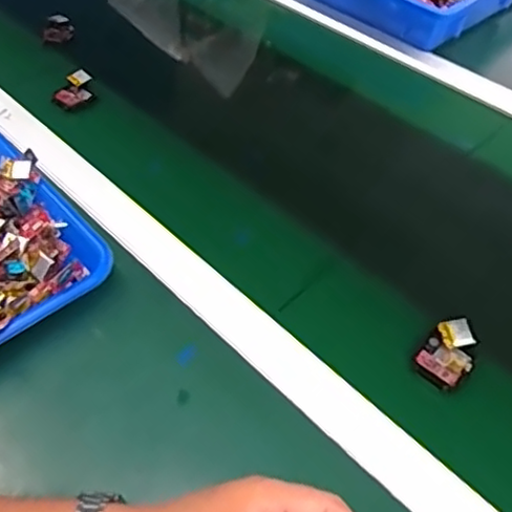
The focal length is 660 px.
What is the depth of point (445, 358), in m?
0.49
